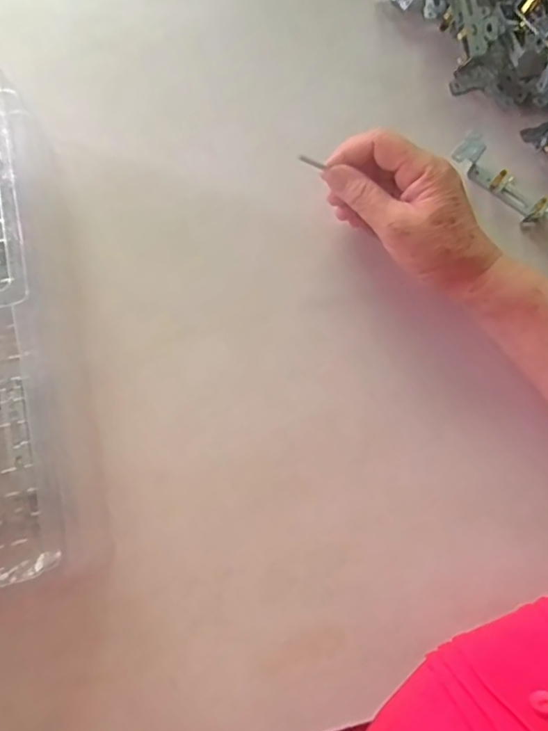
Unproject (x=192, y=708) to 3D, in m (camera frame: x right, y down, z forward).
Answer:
(-0.052, 0.220, 0.370)

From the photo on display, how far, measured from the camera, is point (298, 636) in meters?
0.37

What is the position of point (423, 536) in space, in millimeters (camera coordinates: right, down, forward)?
(105, 120, 393)

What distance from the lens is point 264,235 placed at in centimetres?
43.6

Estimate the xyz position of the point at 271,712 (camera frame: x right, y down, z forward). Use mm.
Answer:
(-1, 221, 366)

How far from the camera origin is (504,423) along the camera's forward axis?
406mm

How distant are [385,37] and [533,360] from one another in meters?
0.31

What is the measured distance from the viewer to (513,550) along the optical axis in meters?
0.39

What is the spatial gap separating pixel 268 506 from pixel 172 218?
232mm

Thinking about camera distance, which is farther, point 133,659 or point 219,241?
point 219,241

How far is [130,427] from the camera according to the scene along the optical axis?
0.40 m

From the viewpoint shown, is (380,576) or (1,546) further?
(380,576)

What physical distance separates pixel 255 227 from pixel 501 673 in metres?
0.33

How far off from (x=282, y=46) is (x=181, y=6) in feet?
0.32

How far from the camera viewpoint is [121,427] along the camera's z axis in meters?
0.40

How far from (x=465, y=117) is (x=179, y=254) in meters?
0.27

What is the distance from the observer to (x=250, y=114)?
465mm

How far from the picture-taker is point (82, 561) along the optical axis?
1.266 ft

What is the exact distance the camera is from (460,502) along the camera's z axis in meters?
0.40

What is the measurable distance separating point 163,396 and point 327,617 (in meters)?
0.19

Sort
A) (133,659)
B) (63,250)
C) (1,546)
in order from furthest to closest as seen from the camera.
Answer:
(63,250) → (133,659) → (1,546)

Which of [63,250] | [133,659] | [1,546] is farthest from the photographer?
[63,250]
